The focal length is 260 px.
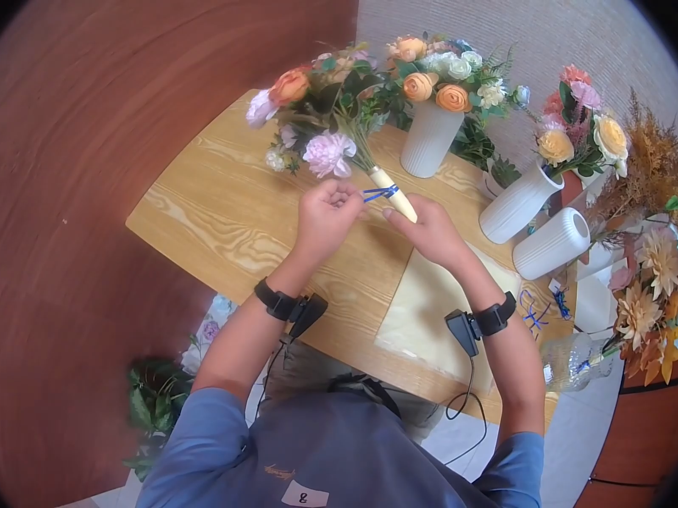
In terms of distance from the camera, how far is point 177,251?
485 millimetres

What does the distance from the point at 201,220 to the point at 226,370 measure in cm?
35.7

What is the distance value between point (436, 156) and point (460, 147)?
2.871ft

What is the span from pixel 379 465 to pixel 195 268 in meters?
0.477

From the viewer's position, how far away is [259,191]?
1.815 feet

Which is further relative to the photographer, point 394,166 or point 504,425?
point 394,166

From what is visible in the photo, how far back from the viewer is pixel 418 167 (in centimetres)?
58.0

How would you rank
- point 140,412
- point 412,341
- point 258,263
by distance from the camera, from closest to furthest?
point 412,341 < point 258,263 < point 140,412

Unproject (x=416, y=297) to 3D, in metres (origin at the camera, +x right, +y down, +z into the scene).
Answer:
(0.145, 0.080, 0.469)

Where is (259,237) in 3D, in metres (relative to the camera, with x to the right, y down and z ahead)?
(-0.161, -0.034, 0.512)

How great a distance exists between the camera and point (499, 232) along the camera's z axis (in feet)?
1.653

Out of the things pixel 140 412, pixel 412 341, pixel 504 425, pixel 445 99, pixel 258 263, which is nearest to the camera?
pixel 504 425

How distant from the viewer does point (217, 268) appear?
48.1 centimetres

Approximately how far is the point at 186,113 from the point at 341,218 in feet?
1.990

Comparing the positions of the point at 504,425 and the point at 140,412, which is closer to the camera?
the point at 504,425

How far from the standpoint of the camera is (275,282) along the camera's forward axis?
0.340 meters

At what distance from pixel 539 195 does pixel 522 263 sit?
18.7 cm

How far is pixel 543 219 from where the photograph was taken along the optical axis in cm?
54.7

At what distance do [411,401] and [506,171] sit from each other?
1.990 feet

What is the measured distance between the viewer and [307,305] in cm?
36.8

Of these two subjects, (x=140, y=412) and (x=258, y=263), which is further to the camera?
(x=140, y=412)

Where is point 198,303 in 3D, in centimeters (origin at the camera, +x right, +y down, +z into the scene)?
(-65.6, 22.5, 107.9)

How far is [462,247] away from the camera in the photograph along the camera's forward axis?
315 millimetres
